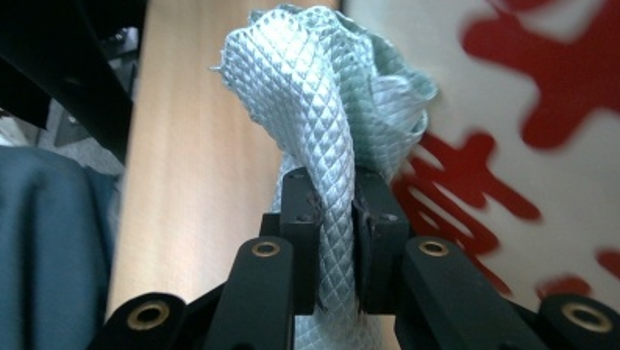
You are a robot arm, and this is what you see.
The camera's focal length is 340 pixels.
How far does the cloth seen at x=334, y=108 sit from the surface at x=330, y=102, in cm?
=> The distance of the surface at x=330, y=102 from the cloth seen at x=334, y=108 is about 0.2 cm.
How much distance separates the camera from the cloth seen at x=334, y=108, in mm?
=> Seen from the camera, the cloth seen at x=334, y=108 lies at a depth of 83 mm.
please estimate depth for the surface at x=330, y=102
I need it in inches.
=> Relative to the camera, the surface at x=330, y=102 sits at a depth of 3.2 in.
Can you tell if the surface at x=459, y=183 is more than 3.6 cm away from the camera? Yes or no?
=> Yes
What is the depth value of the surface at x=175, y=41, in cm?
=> From the lens, the surface at x=175, y=41 is about 24.5 cm away.
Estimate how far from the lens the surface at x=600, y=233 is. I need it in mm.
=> Measured from the camera, the surface at x=600, y=233 is 67 mm away.
